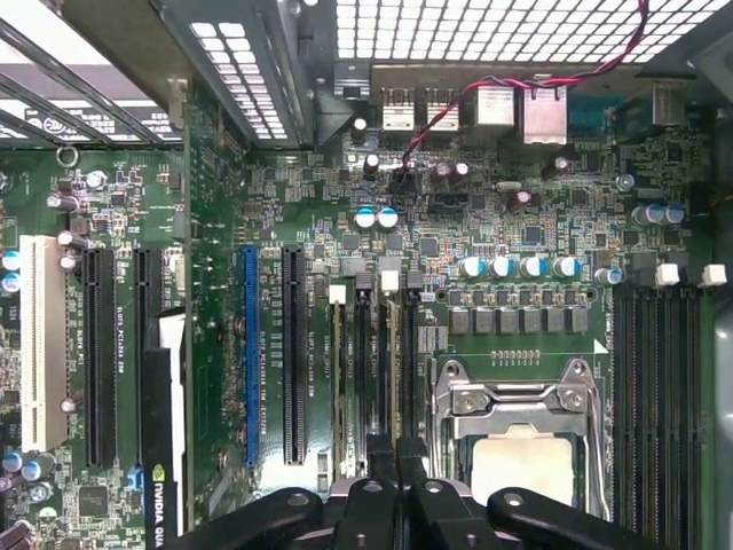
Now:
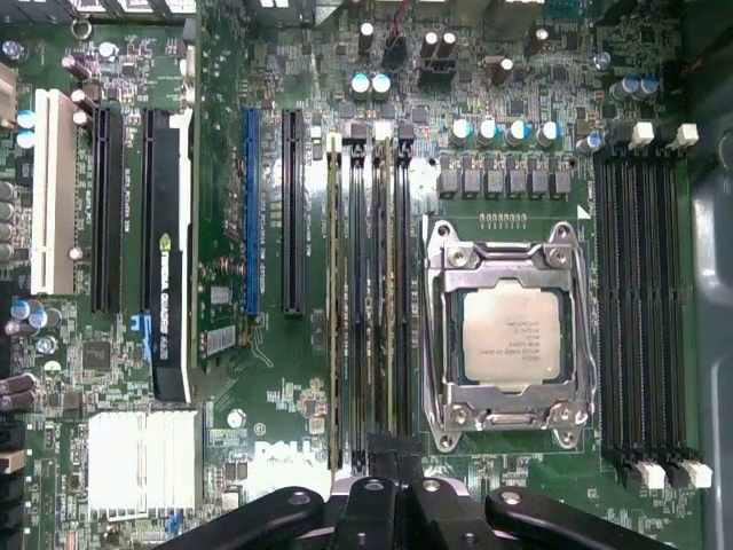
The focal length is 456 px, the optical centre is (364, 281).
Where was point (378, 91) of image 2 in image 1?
[384, 225]
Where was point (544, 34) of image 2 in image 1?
[563, 163]
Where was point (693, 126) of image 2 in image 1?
[720, 267]
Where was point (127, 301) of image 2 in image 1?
[123, 447]
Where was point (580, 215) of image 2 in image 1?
[596, 350]
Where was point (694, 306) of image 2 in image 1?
[714, 445]
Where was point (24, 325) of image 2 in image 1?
[17, 479]
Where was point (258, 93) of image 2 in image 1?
[256, 223]
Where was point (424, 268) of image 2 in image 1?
[432, 410]
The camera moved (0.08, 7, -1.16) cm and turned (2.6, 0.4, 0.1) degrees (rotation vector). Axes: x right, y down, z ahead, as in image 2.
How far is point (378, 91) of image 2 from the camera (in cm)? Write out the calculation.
Match in image 1: (384, 225)
Lens distortion: small
Without the rotation = (384, 225) rotated by (-2.6, -0.4, -0.1) degrees = (381, 246)
Shift in y = 246 - 91 = 155 px
Pixels from centre = 246 - 281 = -35 px
Depth = (focal length * move down - pixels from centre * move ahead) / shift = (456 * 7 - (-35) * (-1.16)) / 155 = (3192 - 40.6) / 155 = 3151.4 / 155 = 20.3 cm
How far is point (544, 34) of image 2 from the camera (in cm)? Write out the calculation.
Match in image 1: (563, 163)
Lens distortion: small
Without the rotation = (563, 163) rotated by (-2.6, -0.4, -0.1) degrees = (557, 185)
Shift in y = 185 - 34 = 151 px
Pixels from centre = 185 - 281 = -96 px
Depth = (focal length * move down - pixels from centre * move ahead) / shift = (456 * 7 - (-96) * (-1.16)) / 151 = (3192 - 111.36) / 151 = 3080.64 / 151 = 20.4 cm
